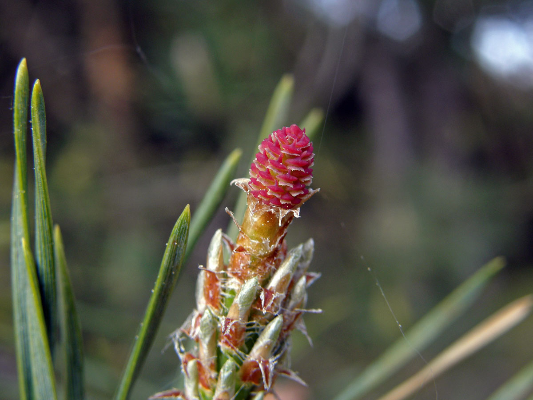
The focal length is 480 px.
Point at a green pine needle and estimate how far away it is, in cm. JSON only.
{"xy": [42, 216], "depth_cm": 4.0}
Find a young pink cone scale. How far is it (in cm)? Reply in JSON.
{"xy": [283, 168], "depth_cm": 3.9}
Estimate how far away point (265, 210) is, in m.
0.042
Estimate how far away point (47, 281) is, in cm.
4.4
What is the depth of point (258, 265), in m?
0.044
